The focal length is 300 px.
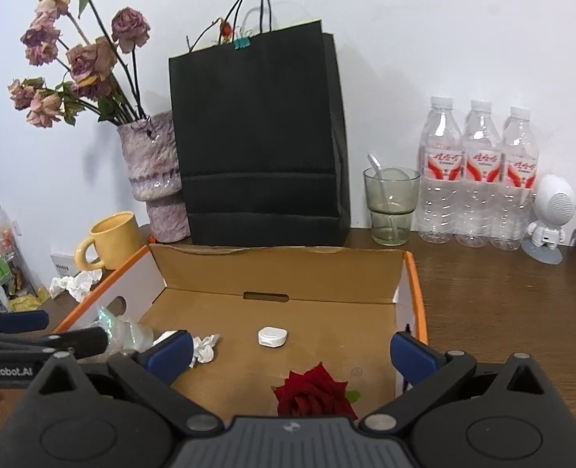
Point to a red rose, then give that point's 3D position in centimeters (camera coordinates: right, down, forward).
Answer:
(313, 392), at (1.7, 10.8, 18.8)

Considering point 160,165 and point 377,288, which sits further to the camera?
point 160,165

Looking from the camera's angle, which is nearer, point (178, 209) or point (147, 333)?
point (147, 333)

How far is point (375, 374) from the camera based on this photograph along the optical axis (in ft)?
0.808

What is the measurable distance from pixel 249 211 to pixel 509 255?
42.2 cm

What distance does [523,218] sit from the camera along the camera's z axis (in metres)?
0.378

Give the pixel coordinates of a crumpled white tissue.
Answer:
(204, 346)

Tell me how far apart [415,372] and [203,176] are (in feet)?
1.408

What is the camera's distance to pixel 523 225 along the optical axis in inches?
15.20

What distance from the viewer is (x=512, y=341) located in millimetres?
244

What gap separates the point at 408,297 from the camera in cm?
25.2

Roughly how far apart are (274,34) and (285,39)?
0.063 ft

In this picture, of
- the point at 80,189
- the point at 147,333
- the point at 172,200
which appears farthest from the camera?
the point at 80,189

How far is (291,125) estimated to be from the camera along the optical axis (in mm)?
380

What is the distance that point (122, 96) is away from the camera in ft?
1.358

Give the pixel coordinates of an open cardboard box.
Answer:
(280, 265)

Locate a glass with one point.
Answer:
[390,204]

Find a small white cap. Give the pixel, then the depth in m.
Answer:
[272, 337], 0.291 m

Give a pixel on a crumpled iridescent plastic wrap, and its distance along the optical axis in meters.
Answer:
(123, 328), 0.262 meters

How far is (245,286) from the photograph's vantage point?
371 millimetres

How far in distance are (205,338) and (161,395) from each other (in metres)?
0.244

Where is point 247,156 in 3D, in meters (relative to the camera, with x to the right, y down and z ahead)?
(-0.057, -0.111, 0.423)

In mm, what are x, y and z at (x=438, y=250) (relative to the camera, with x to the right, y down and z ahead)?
(232, 21, 427)
